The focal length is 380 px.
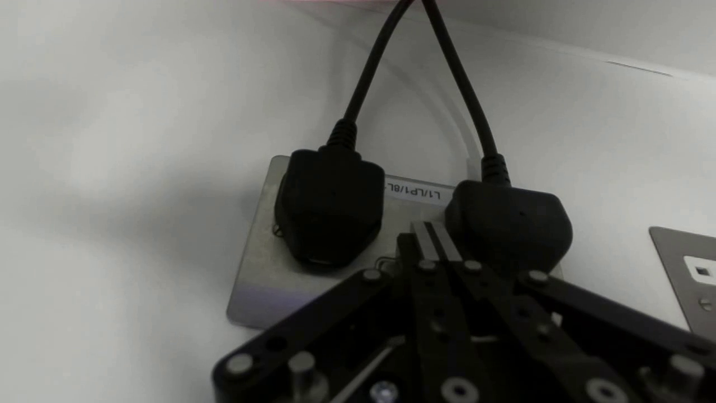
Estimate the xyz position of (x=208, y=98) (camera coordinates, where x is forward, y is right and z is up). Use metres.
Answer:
(0.212, -0.079, 0.056)

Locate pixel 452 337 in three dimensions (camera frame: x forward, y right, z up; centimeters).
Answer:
(8.5, 2.2, -3.0)

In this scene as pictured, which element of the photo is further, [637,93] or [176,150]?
[637,93]

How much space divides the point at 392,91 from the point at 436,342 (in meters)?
0.19

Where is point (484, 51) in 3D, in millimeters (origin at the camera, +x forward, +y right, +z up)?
(283, 97, 110)

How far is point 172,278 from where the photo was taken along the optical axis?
0.15m

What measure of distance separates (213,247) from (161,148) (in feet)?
0.20

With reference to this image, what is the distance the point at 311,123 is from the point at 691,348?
178 millimetres

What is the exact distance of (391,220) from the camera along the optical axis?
0.600 ft

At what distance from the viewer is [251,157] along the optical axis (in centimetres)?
19.3

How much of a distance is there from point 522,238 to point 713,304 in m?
0.12

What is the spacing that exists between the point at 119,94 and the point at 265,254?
12.4cm

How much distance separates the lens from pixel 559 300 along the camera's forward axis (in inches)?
4.29

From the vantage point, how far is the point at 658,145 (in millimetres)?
253

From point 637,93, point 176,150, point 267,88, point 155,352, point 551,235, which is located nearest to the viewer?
point 155,352

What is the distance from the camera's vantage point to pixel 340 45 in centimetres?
26.0

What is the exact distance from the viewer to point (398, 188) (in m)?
0.20

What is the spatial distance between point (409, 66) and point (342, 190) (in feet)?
0.45

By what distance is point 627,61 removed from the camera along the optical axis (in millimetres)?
303

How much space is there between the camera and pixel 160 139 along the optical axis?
0.625ft

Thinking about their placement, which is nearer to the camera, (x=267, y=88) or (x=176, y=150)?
(x=176, y=150)

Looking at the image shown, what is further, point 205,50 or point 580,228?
point 205,50

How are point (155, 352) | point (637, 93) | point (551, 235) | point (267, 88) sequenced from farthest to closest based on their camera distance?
point (637, 93), point (267, 88), point (551, 235), point (155, 352)
